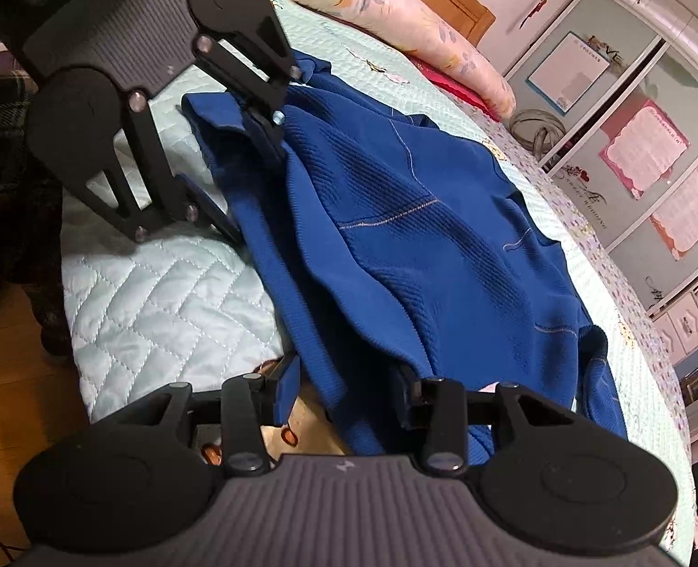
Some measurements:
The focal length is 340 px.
Seen from the camera, of the floral pillow seen at (414,25) and the pale quilted bed seen at (163,303) the further one is the floral pillow.
From the camera's viewpoint, the farther of the blue ribbed sweater seen at (414,221) and point (95,149) is the blue ribbed sweater seen at (414,221).
The estimated depth of point (396,199) from the camera is 9.1 inches.
The distance of point (565,382) from the blue ribbed sweater seen at (414,221) is about 6.9 inches.
Point (87,290) has a depth from the camera of 4.6 inches.
The camera sees point (471,230) at a depth of 10.1 inches.
The camera is separated from point (81,173) by 3.7 inches.
The distance from the camera to point (577,104) is 69.9 inches.
